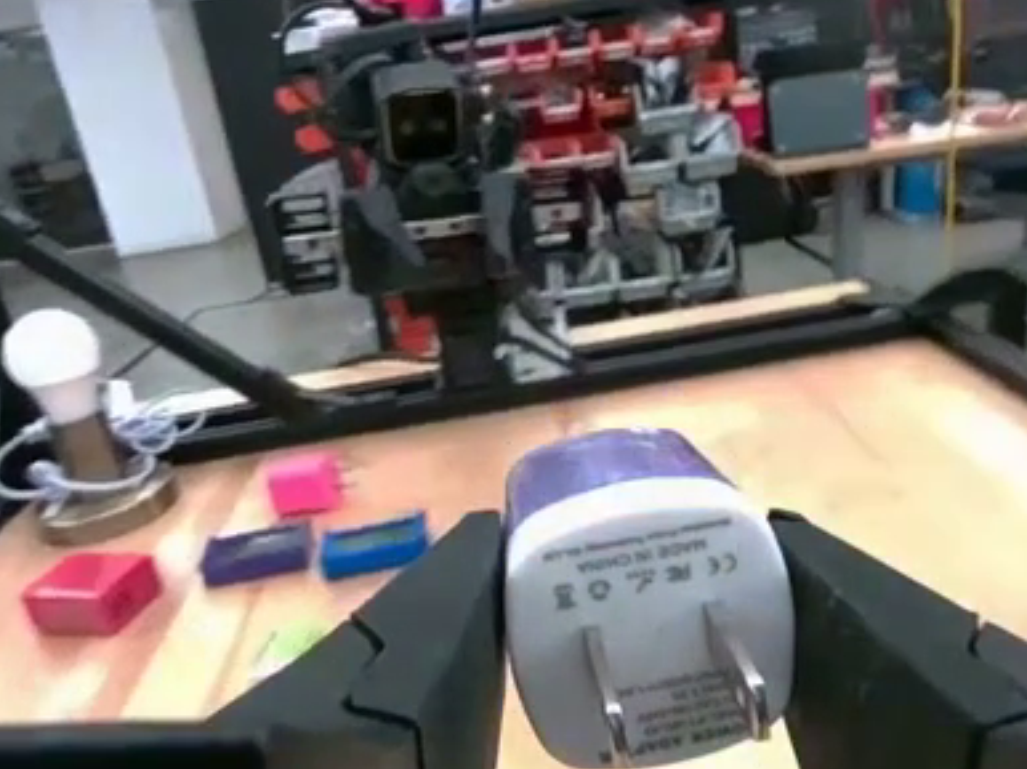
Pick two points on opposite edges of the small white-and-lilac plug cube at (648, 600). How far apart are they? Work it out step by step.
Actual span ~ 3.8 cm
Edge pixels: (638, 430), (658, 764)
Apparent span = sqrt((658 - 638)**2 + (764 - 430)**2) = 335 px
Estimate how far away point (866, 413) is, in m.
0.584
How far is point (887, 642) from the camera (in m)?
0.071
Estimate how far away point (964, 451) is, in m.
0.516
